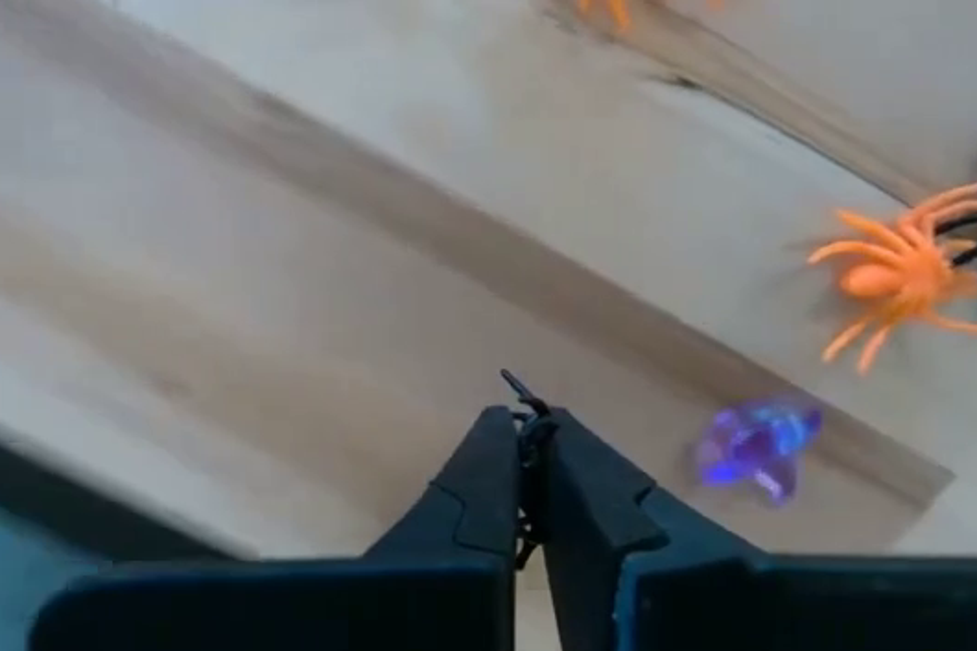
Operator: How wide is the tiny purple plastic trinket at pixel [754, 449], so I know how far to open the claw? No need to be exact.
Robot: 0.02 m
Operator: What distance is the orange plastic spider at pixel [894, 272] from the camera at? No need to be exact.
Robot: 0.11 m
Operator: I want to know how far the wooden table at pixel [246, 259] is from the camera. No need to be exact.
Robot: 0.12 m
